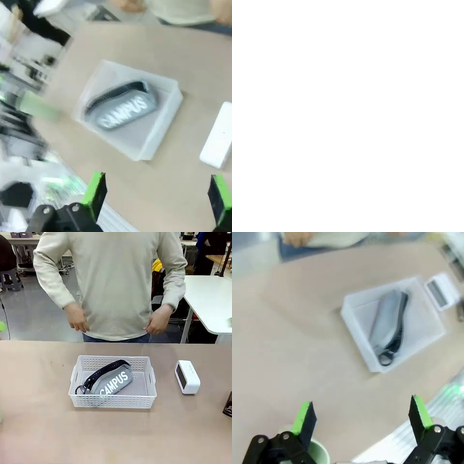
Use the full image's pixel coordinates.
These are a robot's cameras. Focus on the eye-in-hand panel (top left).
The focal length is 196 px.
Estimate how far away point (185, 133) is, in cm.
48.6
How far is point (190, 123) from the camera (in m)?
0.488
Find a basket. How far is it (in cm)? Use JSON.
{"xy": [149, 140], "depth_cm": 45.7}
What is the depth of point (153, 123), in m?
0.542
